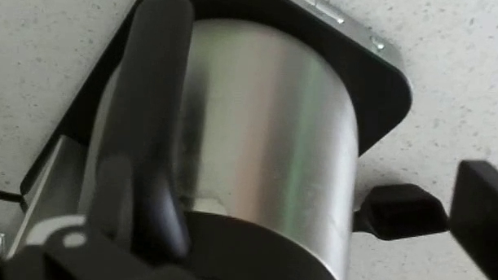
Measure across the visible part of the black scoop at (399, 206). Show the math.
Real size: about 4.1 cm
Edges: (398, 184), (401, 239)
Size in pixels = sqrt((401 - 398)^2 + (239 - 184)^2) = 55 px
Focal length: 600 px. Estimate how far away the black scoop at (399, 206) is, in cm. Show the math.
Depth = focal length * real size / size in pixels = 600 * 4.1 / 55 = 44.7 cm
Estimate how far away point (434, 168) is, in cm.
42.5
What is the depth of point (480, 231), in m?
0.144
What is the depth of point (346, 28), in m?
0.340
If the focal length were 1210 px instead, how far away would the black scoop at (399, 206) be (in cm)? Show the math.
Depth = focal length * real size / size in pixels = 1210 * 4.1 / 55 = 90.2 cm
